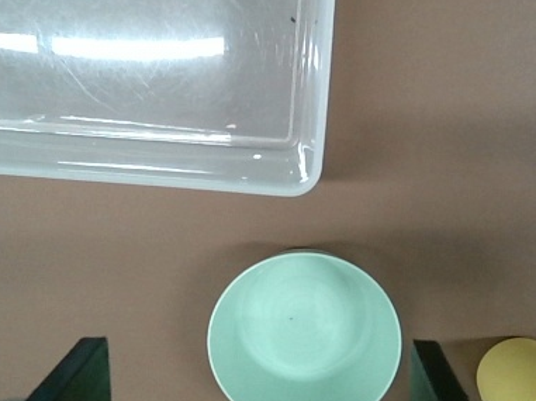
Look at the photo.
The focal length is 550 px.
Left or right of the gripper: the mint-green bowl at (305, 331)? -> right
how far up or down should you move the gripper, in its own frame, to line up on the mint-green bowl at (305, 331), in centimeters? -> down by 6.8 centimeters
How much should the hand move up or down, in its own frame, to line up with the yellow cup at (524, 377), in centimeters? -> down by 7.6 centimeters
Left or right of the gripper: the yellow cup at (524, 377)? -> right
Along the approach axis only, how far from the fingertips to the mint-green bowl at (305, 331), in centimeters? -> 20.8 centimeters
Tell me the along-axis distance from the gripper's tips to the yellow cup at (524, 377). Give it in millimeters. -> 153 millimeters
